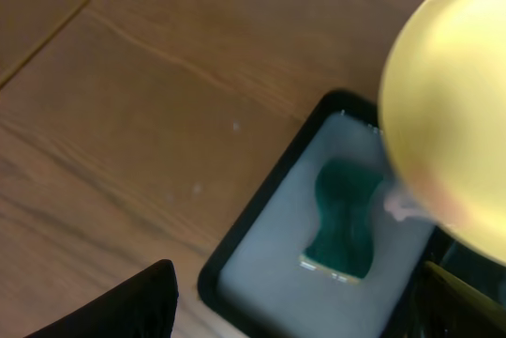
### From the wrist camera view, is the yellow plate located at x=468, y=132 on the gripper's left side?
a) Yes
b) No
b)

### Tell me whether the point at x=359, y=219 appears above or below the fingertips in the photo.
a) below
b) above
b)

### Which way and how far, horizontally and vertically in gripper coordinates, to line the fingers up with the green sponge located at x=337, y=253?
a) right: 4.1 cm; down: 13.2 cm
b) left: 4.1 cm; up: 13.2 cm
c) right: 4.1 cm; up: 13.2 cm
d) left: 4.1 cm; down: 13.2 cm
a)

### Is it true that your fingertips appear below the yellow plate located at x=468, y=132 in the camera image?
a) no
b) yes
b)

